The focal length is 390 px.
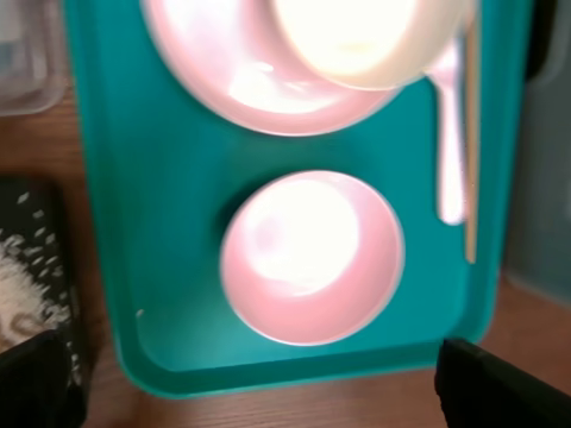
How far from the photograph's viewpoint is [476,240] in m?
0.323

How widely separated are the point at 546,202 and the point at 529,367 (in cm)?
17.8

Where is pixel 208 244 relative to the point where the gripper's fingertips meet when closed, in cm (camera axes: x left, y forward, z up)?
(4.8, 18.6, 1.2)

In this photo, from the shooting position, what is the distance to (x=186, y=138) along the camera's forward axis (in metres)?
0.260

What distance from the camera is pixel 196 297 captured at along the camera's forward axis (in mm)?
289

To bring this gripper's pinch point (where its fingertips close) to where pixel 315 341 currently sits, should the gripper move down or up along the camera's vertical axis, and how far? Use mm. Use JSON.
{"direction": "down", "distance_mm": 52}

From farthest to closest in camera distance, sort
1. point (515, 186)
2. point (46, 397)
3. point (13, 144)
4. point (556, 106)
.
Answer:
point (515, 186) → point (556, 106) → point (13, 144) → point (46, 397)

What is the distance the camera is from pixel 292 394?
0.332 meters

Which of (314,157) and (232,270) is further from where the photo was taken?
(314,157)

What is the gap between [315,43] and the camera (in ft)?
0.843

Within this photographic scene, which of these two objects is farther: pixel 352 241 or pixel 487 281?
pixel 487 281

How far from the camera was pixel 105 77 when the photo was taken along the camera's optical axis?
0.789 ft

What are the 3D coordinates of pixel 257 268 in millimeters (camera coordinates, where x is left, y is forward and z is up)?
(21, 288, -40)

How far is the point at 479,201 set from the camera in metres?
0.314

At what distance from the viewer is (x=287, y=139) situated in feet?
0.901

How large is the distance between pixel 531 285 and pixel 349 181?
18.7 centimetres

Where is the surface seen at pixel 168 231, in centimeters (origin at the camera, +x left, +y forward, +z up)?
(8.5, 27.3, -1.2)

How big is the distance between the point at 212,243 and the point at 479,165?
0.697 ft

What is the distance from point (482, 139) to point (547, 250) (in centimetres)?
9.4

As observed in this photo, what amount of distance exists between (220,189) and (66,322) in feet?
0.494

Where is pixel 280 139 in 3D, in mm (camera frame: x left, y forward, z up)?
(4, 274, 52)

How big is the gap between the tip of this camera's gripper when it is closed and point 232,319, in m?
0.213

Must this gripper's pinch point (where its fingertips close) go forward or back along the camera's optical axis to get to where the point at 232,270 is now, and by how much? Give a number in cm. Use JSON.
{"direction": "forward", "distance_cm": 16.3}

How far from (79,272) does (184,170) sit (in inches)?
4.24

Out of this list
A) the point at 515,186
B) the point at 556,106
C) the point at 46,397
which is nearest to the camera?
the point at 46,397

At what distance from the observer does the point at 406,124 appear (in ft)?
0.952
